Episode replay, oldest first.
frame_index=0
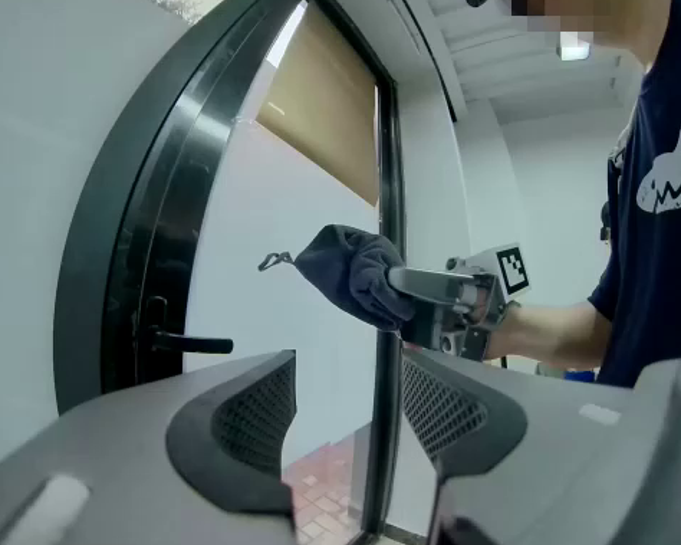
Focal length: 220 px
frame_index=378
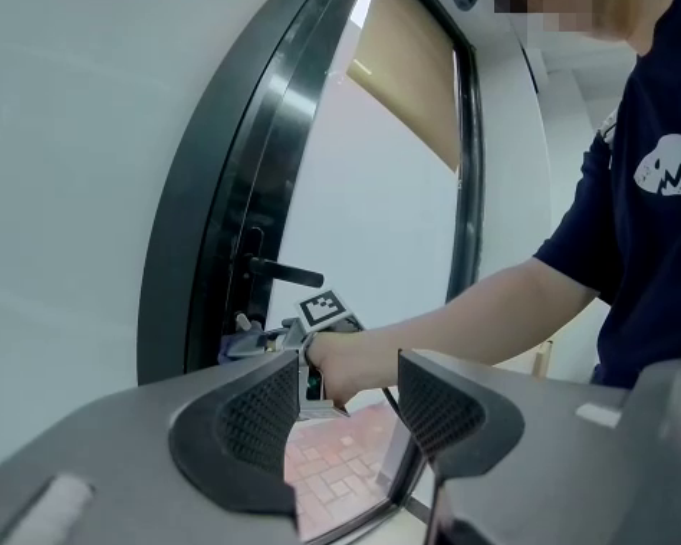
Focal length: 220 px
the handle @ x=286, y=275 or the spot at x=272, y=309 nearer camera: The handle @ x=286, y=275
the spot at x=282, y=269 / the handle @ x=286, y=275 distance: 1.0 centimeters
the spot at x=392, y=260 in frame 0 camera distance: 24.1 centimeters
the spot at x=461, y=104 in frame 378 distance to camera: 75.4 centimeters
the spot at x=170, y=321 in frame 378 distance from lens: 23.1 centimeters
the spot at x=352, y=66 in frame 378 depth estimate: 38.8 centimeters
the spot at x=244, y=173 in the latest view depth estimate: 27.4 centimeters
